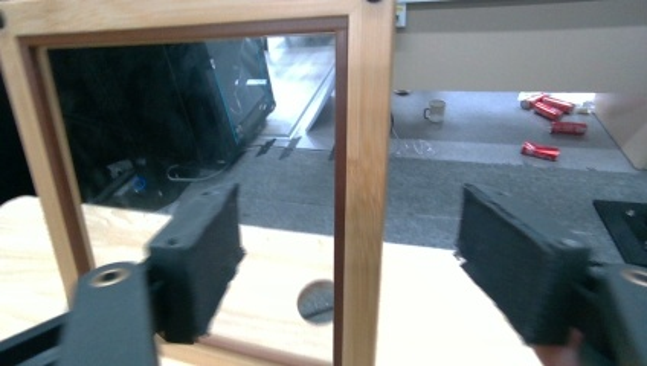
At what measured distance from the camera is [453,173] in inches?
59.12

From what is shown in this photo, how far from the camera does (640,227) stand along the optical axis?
1.13 meters

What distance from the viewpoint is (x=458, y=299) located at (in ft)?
1.05

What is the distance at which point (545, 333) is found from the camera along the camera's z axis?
0.229 feet

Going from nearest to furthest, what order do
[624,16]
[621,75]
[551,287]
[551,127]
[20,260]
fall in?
[551,287], [20,260], [624,16], [621,75], [551,127]

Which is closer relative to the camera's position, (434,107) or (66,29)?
(66,29)

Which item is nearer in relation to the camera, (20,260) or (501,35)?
(20,260)

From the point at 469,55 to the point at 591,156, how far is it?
0.75 metres

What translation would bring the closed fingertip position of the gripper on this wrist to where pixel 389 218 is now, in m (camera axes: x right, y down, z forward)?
(0.264, 0.132, 1.220)

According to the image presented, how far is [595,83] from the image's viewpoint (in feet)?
4.14

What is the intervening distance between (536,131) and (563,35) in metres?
0.59

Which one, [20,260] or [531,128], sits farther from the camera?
[531,128]

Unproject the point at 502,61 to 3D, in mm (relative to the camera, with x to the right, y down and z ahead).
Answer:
(716, -485, 1303)

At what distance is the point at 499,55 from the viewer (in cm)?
129.0

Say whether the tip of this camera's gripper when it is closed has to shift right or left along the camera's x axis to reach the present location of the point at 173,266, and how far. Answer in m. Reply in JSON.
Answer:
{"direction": "left", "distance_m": 0.040}

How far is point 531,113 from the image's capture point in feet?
5.92

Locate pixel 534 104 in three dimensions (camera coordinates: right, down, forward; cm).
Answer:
(117.4, -43.9, 181.4)

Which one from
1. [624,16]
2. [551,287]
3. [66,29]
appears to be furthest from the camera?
[624,16]

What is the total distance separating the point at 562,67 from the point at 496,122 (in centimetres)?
52.9

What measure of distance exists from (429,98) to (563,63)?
33.72 inches

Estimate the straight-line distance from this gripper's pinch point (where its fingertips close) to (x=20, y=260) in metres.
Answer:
0.52

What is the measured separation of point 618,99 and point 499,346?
1884mm

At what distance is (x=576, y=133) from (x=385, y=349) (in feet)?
6.03

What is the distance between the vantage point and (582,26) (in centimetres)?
116.3

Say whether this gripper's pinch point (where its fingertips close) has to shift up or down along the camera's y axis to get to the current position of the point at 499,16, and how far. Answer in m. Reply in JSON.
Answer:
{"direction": "up", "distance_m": 0.626}

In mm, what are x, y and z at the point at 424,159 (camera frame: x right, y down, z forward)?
(500, -119, 1607)

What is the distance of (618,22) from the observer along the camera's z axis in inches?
44.62
